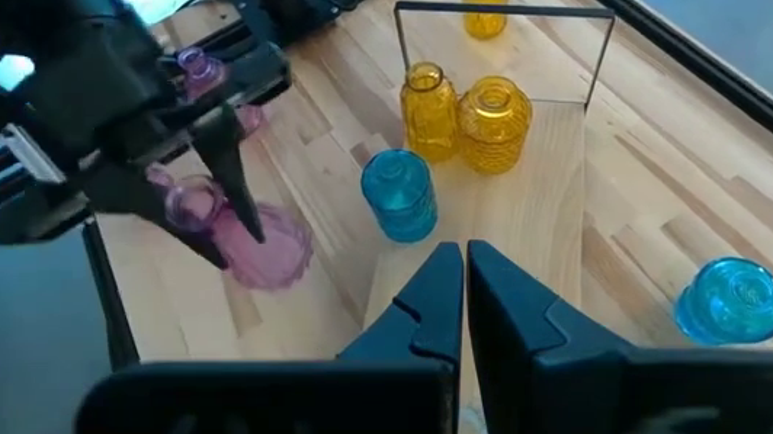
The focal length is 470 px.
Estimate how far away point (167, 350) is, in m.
0.506
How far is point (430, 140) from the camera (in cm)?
48.8
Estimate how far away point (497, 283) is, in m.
0.081
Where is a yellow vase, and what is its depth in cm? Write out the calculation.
Pixel: (493, 112)
Edge pixels: (459, 125), (529, 125)
Size in the image = 529 - 459 = 70 px
True size: about 6.6 cm
Depth = focal length * true size / size in the image = 470 * 6.6 / 70 = 44.3 cm
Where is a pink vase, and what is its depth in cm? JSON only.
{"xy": [268, 264], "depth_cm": 31.6}
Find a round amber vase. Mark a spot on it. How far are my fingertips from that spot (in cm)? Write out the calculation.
Where the fingertips would meet: at (462, 260), depth: about 10.9 cm
Round amber vase: at (429, 95), depth: about 44.1 cm
Ahead = object depth - fingertip depth = 44.1 - 10.9 = 33.2 cm
Right of the fingertips: about 0.1 cm
Down from the fingertips: about -9.8 cm
Total distance = sqrt(ahead^2 + right^2 + down^2) = sqrt(33.2^2 + 0.1^2 + (-9.8)^2) = 34.6 cm
